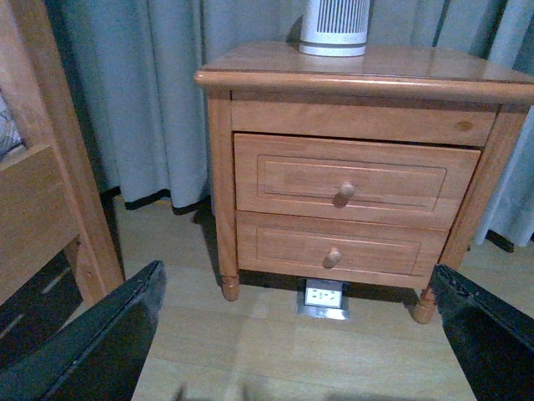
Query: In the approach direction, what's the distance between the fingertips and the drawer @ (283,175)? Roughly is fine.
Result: Roughly 16 in ahead of the tips.
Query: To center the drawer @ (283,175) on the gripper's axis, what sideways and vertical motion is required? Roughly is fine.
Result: Shift 1 in right and 6 in down.
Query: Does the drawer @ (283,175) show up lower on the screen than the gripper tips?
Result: No.
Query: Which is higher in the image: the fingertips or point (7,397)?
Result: The fingertips are higher in the image.
